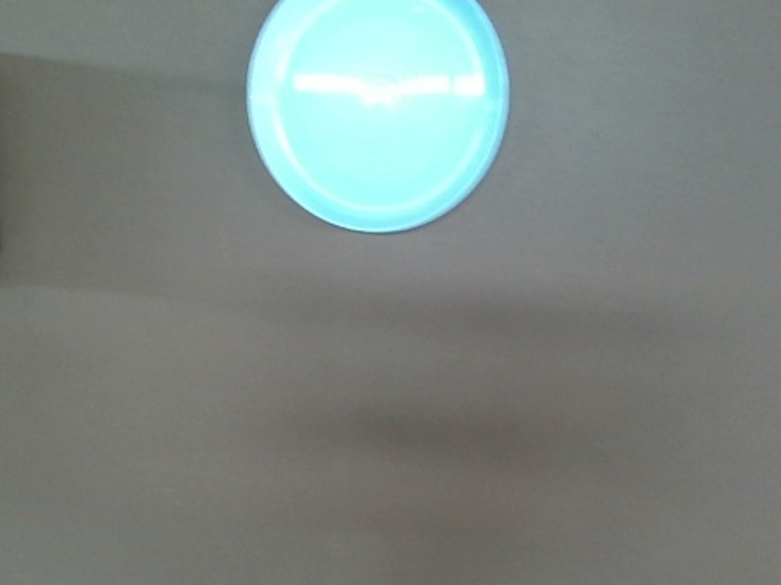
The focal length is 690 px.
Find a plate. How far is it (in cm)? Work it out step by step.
Position in the image: (378, 66)
Opposite edges: (247, 100), (508, 100)
Size in the image = 508 − 247 = 261 px
True size ≈ 18.9 cm
Distance from the camera = focal length × true size / size in the image = 690 × 18.9 / 261 = 50.0 cm
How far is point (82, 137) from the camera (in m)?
0.54
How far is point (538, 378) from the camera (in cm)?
55.9
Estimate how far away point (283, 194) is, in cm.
53.6
